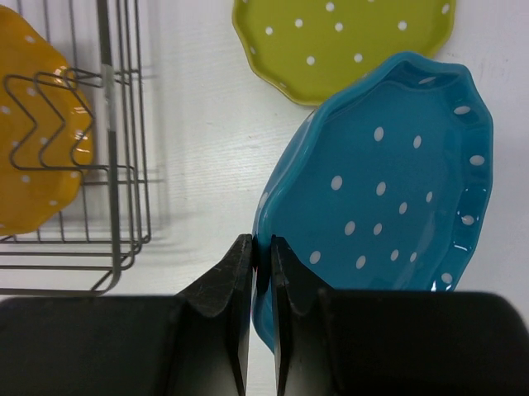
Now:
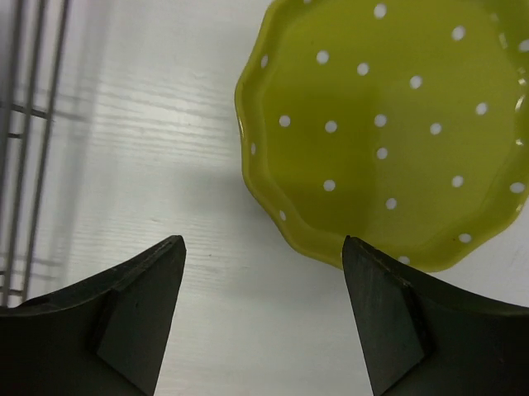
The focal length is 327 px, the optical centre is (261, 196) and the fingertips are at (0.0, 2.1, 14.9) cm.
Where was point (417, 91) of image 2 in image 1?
out of view
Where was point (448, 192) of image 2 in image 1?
[398, 35]
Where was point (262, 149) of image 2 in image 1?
[260, 50]
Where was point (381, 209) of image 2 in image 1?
[352, 64]
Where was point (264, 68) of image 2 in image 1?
[246, 3]
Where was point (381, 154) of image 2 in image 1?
[338, 27]
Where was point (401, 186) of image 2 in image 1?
[361, 43]
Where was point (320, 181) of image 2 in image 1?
[304, 59]
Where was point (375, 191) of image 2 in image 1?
[343, 53]
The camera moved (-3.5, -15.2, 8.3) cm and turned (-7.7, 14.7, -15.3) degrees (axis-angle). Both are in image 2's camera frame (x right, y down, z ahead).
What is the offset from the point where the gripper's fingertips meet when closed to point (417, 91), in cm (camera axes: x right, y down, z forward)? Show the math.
Match in image 1: out of view, so can't triangulate
Estimated depth ≈ 19.8 cm
Right of the camera ≈ 9.6 cm
Down from the camera ≈ -6.4 cm
Offset = (right, down, depth) - fingertips = (9.6, -6.4, 19.8) - (0.0, 2.1, 14.9) = (9.6, -8.5, 4.9) cm
Between the fingers? no
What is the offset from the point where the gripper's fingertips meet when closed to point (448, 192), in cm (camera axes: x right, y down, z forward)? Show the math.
Match in image 1: (398, 35)
Lens distortion: small
Without the rotation = (398, 35) rotated by (7.7, -14.7, 15.3) degrees = (355, 25)
Parallax in y = 25 - 192 = -167 px
Pixels from centre = 25 - 196 = -171 px
Depth = (focal length * move down - pixels from centre * move ahead) / parallax = (327 * (-15.2) - (-171) * 8.3) / (-167) = (-4970.4 - (-1419.3)) / (-167) = -3551.1 / (-167) = 21.3 cm
Right of the camera = (x - centre x) * depth / focal length = (448 - 261) * 21.3 / 327 = 12.2 cm
Down from the camera = (y - centre y) * depth / focal length = (192 - 196) * 21.3 / 327 = -0.3 cm
Offset = (right, down, depth) - fingertips = (12.2, -0.3, 21.3) - (0.0, 2.1, 14.9) = (12.2, -2.4, 6.4) cm
Between the fingers? no
